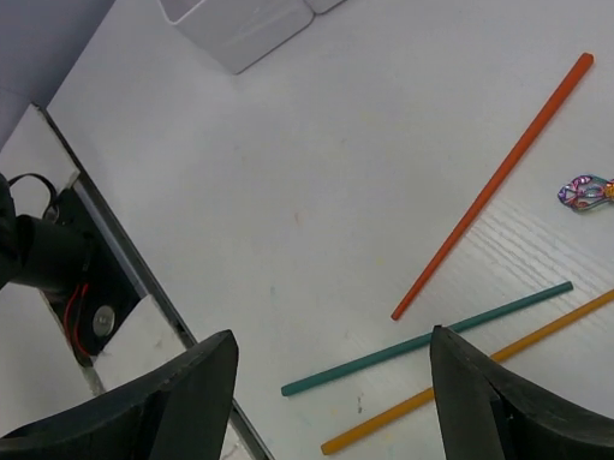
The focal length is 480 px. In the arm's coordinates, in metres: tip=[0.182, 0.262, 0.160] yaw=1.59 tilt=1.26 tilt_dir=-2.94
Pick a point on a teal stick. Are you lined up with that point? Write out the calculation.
Teal stick: pixel (415, 344)
Going straight down, the gripper lands at: (463, 384)
Offset right in the picture ≈ -0.026 m
Offset up in the picture ≈ 0.025 m
Picture right, in the arm's axes = (cos(yaw), sin(yaw)) = (cos(1.59), sin(1.59)) = (-0.019, 1.000)
Picture up, in the arm's axes = (-sin(yaw), cos(yaw)) = (-1.000, -0.019)
Move = offset right × picture right + offset up × picture up = -0.026 × (-0.019, 1.000) + 0.025 × (-1.000, -0.019) = (-0.025, -0.026) m
Target = tip + move = (0.182, 0.262) + (-0.025, -0.026) = (0.157, 0.236) m
Distance to move = √((-0.025)² + (-0.026)²) = 0.036 m
Lined up (within 0.02 m)? 0.036 ≥ 0.02, so no
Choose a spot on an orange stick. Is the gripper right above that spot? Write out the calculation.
Orange stick: pixel (583, 64)
Going straight down, the gripper lands at: (463, 384)
Offset right in the picture ≈ 0.089 m
Offset up in the picture ≈ 0.169 m
Picture right, in the arm's axes = (cos(yaw), sin(yaw)) = (cos(1.59), sin(1.59)) = (-0.019, 1.000)
Picture up, in the arm's axes = (-sin(yaw), cos(yaw)) = (-1.000, -0.019)
Move = offset right × picture right + offset up × picture up = 0.089 × (-0.019, 1.000) + 0.169 × (-1.000, -0.019) = (-0.171, 0.086) m
Target = tip + move = (0.182, 0.262) + (-0.171, 0.086) = (0.011, 0.348) m
Distance to move = √((-0.171)² + 0.086²) = 0.191 m
Lined up (within 0.02 m)? 0.191 ≥ 0.02, so no
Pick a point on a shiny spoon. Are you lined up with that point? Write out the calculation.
Shiny spoon: pixel (585, 191)
Going straight down, the gripper lands at: (463, 384)
Offset right in the picture ≈ 0.077 m
Offset up in the picture ≈ 0.096 m
Picture right, in the arm's axes = (cos(yaw), sin(yaw)) = (cos(1.59), sin(1.59)) = (-0.019, 1.000)
Picture up, in the arm's axes = (-sin(yaw), cos(yaw)) = (-1.000, -0.019)
Move = offset right × picture right + offset up × picture up = 0.077 × (-0.019, 1.000) + 0.096 × (-1.000, -0.019) = (-0.097, 0.075) m
Target = tip + move = (0.182, 0.262) + (-0.097, 0.075) = (0.085, 0.337) m
Distance to move = √((-0.097)² + 0.075²) = 0.123 m
Lined up (within 0.02 m)? 0.123 ≥ 0.02, so no
